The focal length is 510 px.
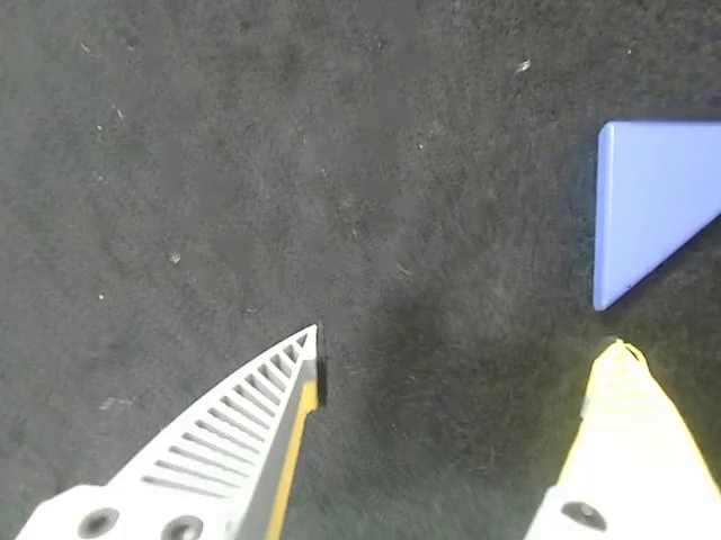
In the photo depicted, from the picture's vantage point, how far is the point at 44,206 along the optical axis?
159 mm

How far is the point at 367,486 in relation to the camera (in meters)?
0.135

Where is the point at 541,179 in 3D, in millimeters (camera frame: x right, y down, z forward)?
(51, -22, 137)

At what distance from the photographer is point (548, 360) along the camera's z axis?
13.1 centimetres

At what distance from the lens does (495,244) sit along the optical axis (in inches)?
5.37

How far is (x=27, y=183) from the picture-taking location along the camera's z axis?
0.161m

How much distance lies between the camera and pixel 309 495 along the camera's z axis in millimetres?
137

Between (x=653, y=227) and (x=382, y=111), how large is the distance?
7.6 centimetres

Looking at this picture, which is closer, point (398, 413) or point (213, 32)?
point (398, 413)

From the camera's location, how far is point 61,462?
149mm

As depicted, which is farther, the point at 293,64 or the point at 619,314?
the point at 293,64

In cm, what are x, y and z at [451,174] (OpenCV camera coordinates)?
(2.8, -2.4, 14.0)

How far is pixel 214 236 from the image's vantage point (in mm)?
149

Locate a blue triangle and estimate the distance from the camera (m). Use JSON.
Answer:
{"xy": [648, 203], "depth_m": 0.124}

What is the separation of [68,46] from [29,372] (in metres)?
0.104

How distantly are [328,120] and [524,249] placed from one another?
2.58 inches

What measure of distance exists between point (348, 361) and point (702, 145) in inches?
4.06
